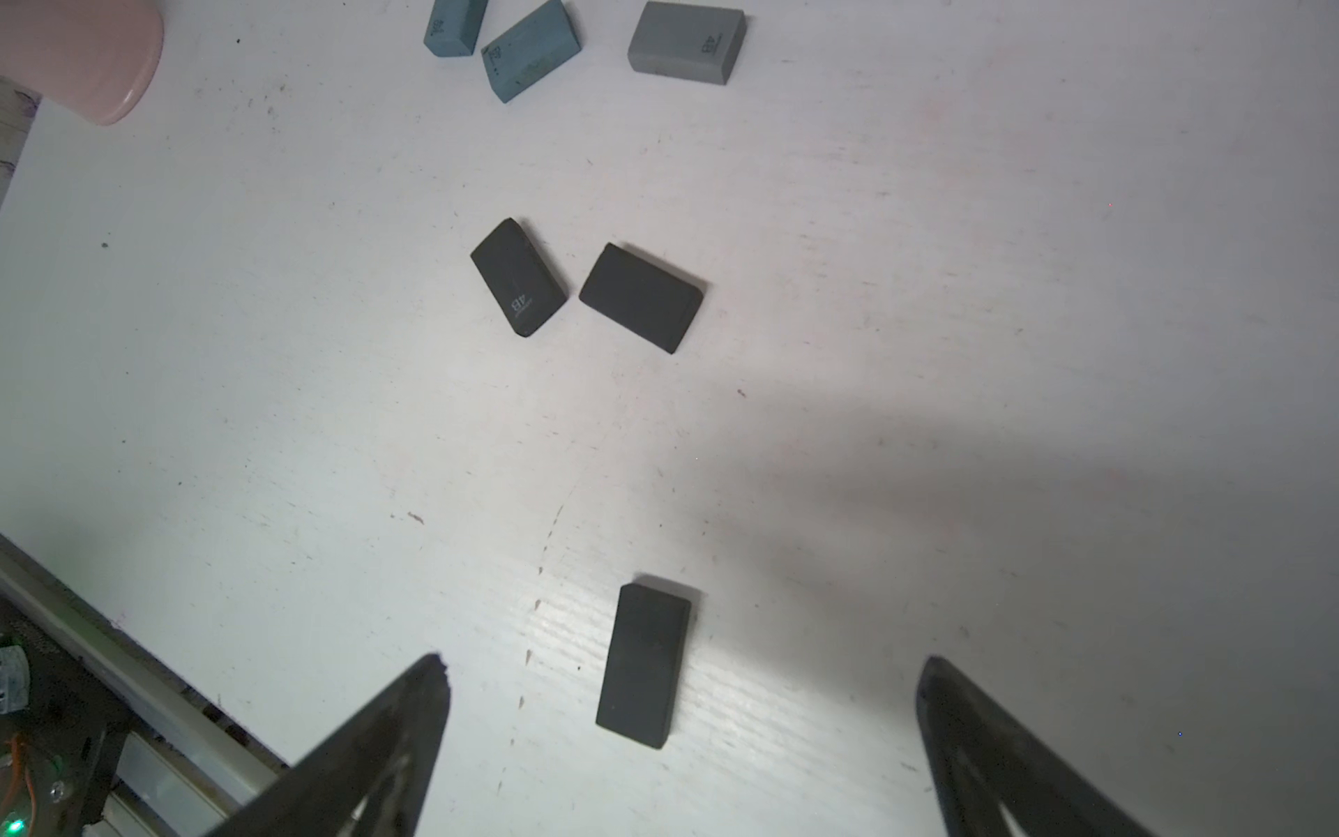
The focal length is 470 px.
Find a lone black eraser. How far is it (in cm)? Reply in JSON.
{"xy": [644, 668], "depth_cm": 16.1}
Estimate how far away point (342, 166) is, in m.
0.26
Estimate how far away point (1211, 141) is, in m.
0.14
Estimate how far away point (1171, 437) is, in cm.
13.5
